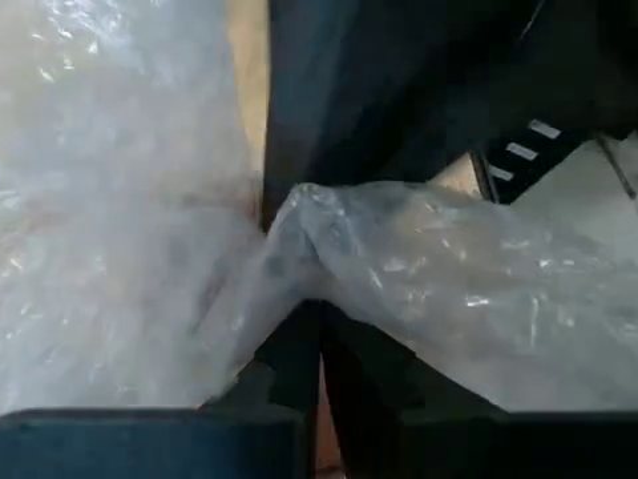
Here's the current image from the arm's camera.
- Find the distance between pixel (523,282) and the camera. I need it in m. Answer in a sentence.
- Pixel (523,282) lies at roughly 0.142 m from the camera.
- Does pixel (507,76) or pixel (576,334) sit farther from the camera? Answer in a sentence.
- Given pixel (507,76) and pixel (576,334), the farther one from the lens is pixel (576,334).
- How far back from the lens is pixel (347,186), in m? Answer in a sentence.
- Judging by eye, pixel (347,186) is 0.109 m from the camera.
